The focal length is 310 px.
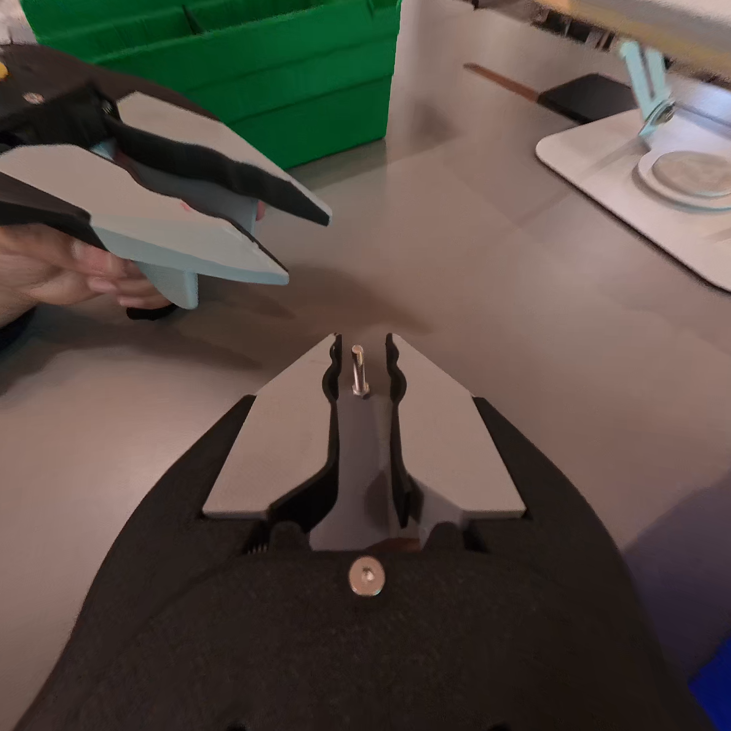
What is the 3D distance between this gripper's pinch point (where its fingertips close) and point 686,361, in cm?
20.0

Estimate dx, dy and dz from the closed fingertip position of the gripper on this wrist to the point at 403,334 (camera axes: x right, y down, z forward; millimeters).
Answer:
(26, -6, 53)

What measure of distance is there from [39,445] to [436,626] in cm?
24.1

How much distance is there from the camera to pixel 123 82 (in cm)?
14.0

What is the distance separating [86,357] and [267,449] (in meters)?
0.21

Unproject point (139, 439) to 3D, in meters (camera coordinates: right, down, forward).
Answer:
(-0.131, 0.043, 0.178)

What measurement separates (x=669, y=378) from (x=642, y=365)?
0.01 m

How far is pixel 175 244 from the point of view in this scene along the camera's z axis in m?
0.11

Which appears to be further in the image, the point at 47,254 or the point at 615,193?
the point at 615,193

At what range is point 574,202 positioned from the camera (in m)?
0.26

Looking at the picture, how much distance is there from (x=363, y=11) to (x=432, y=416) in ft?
1.03

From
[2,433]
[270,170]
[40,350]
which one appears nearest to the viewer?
[270,170]

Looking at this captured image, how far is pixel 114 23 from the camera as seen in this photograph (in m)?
0.30

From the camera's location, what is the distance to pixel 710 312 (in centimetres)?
20.4

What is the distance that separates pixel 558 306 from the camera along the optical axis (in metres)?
0.21

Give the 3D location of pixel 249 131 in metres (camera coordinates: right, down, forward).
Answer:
(-0.099, -0.200, 0.262)

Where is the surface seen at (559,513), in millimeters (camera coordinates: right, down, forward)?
(40, 30, 63)

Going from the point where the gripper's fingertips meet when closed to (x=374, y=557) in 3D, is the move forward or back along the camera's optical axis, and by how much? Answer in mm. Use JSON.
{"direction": "back", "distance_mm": 101}

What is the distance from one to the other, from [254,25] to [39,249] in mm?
210

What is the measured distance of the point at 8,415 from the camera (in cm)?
18.9

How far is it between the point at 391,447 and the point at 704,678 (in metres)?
0.17

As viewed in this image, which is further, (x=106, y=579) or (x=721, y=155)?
(x=721, y=155)

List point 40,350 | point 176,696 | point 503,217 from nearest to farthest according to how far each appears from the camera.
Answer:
point 176,696 < point 40,350 < point 503,217

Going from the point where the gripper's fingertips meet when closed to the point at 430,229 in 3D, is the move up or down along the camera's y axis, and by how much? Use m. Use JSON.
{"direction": "up", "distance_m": 0.098}

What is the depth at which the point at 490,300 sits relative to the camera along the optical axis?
0.712 ft

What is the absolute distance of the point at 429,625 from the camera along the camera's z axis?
44mm

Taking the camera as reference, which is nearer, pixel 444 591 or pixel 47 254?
pixel 444 591
